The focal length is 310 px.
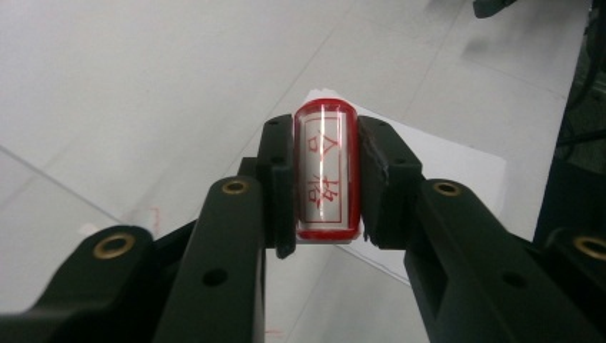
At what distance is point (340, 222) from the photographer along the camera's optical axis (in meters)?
0.099

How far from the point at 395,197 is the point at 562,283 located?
3.8cm

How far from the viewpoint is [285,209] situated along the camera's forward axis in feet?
0.284

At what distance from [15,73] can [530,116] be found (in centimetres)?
42.4

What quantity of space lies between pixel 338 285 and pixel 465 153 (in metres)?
0.131

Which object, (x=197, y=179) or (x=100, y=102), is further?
(x=100, y=102)

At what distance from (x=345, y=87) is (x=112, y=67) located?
0.199 m

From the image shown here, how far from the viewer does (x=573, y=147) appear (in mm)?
994

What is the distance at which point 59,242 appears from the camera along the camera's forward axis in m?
0.198

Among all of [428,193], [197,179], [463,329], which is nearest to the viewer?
[463,329]

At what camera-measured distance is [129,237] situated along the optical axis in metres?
0.063

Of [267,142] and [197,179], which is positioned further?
[197,179]

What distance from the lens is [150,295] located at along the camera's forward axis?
6.2 centimetres

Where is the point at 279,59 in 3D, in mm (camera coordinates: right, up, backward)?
(-20, 97, -266)

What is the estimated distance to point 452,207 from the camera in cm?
7.1

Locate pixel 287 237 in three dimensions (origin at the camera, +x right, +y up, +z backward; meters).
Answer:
(-0.004, -0.019, -0.090)

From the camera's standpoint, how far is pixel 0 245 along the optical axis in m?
0.197

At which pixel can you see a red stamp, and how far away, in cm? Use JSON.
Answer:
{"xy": [326, 172], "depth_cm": 10.1}
